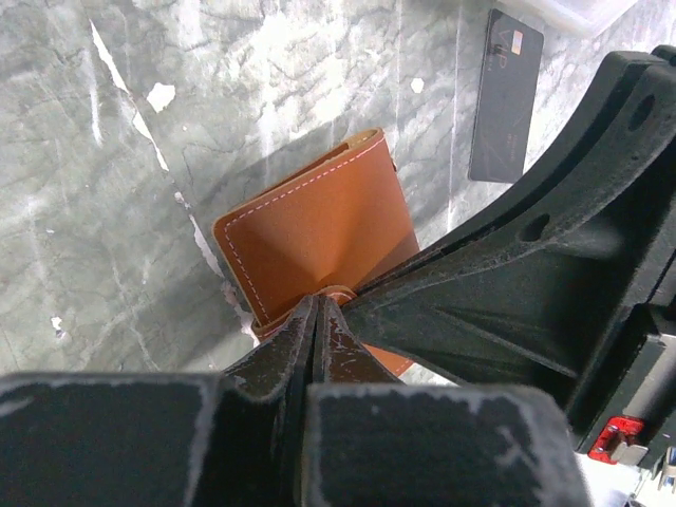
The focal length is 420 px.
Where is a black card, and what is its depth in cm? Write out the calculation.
Location: (512, 55)
Edges: (494, 180), (517, 22)
Size in pixels = √((517 − 494)² + (180 − 22)²) = 160 px
True size ≈ 8.4 cm
Depth = focal length × true size / size in pixels = 420 × 8.4 / 160 = 22.1 cm
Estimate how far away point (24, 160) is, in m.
0.107
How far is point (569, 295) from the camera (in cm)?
11.6
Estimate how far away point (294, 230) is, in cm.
14.3
